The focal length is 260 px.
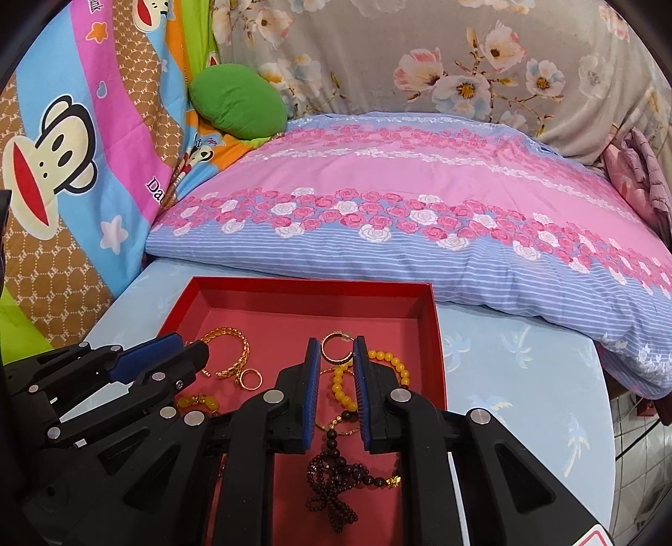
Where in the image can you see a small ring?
(244,380)

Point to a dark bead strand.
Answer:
[332, 478]

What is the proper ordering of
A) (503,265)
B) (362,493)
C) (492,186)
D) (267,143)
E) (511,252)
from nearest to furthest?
(362,493) < (503,265) < (511,252) < (492,186) < (267,143)

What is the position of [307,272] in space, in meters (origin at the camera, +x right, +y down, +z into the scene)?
(-0.033, -0.011, 0.282)

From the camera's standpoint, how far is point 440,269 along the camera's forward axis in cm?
24.2

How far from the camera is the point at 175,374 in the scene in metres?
0.105

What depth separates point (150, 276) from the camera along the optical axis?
0.345 meters

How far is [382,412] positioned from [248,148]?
0.715 m

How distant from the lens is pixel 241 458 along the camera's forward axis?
51 millimetres

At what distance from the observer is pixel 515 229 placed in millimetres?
290

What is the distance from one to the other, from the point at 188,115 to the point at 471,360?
80.7cm

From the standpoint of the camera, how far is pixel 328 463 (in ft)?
0.496

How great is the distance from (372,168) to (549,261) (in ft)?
1.113

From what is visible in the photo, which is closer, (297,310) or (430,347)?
(430,347)

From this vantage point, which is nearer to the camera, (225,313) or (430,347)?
(430,347)

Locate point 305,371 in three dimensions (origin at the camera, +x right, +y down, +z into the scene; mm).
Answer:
(-12, 34, 94)

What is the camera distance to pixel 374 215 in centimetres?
32.9

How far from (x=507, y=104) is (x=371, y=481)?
1.073 metres

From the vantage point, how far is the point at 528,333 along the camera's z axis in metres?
0.210
